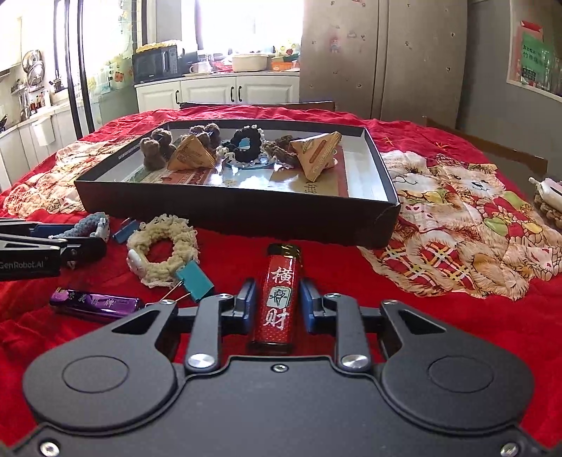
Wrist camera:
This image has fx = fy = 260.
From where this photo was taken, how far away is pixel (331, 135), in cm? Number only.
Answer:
26.7
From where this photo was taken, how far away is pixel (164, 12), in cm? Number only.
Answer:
161.7
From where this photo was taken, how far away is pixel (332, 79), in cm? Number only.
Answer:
120.2
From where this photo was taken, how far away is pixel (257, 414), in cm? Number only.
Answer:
4.0
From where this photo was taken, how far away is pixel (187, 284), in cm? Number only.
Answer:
16.0
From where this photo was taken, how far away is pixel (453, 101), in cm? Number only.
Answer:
109.6
